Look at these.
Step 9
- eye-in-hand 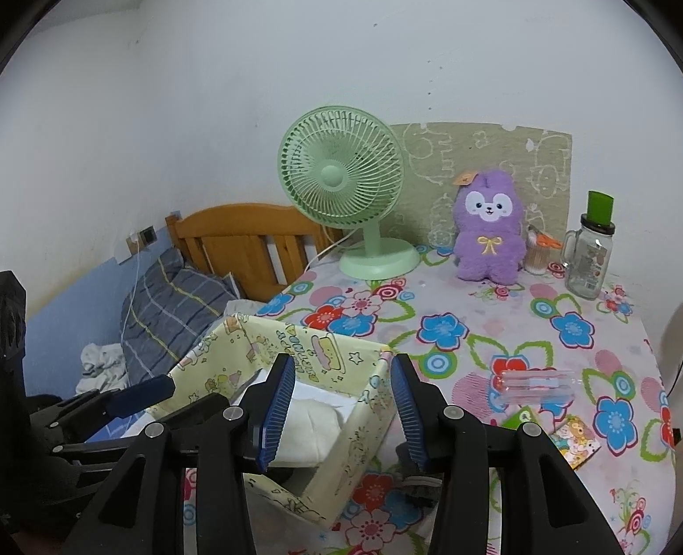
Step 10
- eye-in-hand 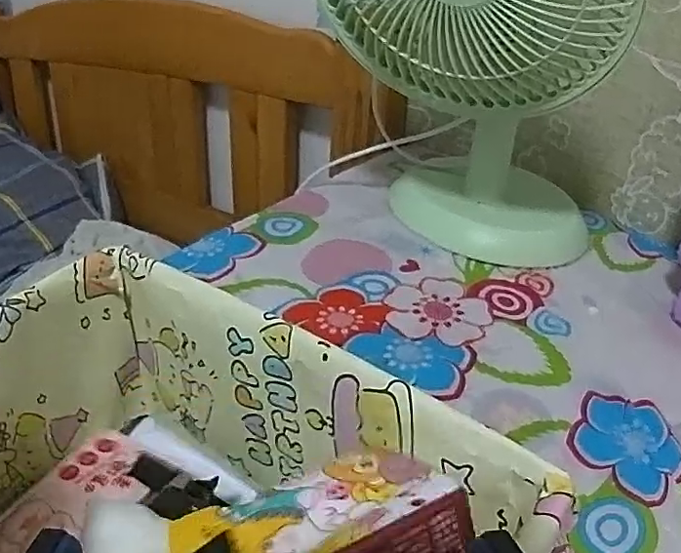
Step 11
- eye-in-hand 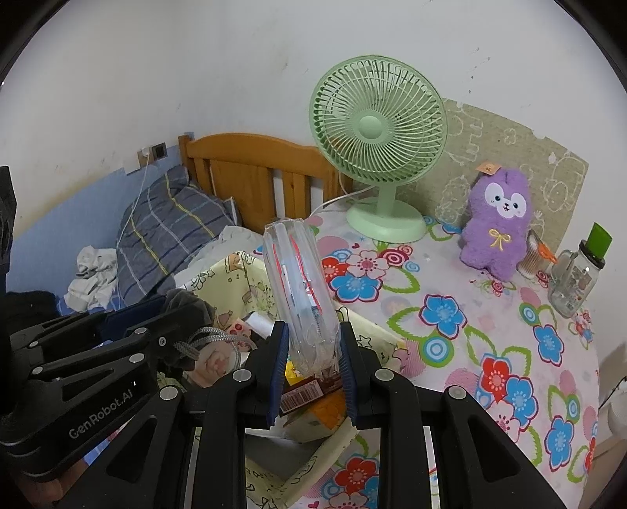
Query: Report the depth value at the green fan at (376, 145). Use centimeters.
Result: 30.2 centimetres
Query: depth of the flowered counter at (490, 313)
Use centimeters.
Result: 29.4 centimetres
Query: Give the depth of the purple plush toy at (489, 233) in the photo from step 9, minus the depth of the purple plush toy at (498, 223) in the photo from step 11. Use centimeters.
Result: 9.2 centimetres
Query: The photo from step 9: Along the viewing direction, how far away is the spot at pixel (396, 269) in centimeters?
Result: 51.6 centimetres
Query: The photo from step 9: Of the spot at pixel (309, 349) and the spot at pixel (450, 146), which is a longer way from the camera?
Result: the spot at pixel (450, 146)
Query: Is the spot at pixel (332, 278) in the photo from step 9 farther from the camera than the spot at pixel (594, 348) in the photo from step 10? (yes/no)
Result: yes
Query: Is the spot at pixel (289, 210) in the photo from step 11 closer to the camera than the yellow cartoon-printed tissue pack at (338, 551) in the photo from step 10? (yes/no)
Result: no
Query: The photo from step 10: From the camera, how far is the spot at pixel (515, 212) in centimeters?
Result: 46.8 centimetres
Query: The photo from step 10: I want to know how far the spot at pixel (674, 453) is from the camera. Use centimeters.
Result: 29.0 centimetres
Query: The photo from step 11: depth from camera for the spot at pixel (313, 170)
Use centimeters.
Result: 63.2 centimetres
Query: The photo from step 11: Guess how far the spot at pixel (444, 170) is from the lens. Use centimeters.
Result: 44.2 centimetres
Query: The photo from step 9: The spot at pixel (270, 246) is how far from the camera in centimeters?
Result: 88.6 centimetres
